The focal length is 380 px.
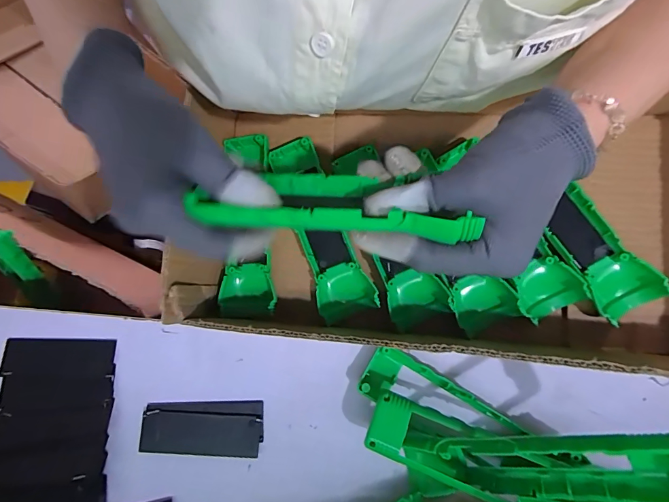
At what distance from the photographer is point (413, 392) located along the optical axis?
0.981 feet

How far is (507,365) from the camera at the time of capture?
0.30 metres

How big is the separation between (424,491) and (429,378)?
77 mm

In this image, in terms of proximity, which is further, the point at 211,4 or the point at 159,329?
the point at 159,329

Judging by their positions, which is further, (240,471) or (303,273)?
(303,273)

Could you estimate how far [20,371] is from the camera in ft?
0.97

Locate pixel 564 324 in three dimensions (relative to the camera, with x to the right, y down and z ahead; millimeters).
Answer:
(198, 63, 331)

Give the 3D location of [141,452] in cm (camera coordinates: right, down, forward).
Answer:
(-14.9, 15.5, 28.6)

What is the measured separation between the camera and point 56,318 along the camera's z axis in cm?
30.8

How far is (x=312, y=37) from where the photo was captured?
18.3 cm

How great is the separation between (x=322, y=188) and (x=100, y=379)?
23.4 cm

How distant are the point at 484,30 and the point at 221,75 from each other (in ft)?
0.45

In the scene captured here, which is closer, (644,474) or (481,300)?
(644,474)

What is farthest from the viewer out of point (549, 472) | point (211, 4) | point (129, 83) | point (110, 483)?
point (110, 483)

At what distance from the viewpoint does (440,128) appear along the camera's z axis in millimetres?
350

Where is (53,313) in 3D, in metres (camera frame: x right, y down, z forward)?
(-0.236, 0.052, 0.310)

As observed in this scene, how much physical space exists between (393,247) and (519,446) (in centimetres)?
14.4

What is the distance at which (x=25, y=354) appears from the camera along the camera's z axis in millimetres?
299

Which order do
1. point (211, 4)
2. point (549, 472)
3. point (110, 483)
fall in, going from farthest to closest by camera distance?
point (110, 483), point (549, 472), point (211, 4)

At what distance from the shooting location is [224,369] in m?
0.30

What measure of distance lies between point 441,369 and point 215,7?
0.28 m

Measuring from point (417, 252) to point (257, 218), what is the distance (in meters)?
0.09

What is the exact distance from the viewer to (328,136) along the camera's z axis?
0.35 m
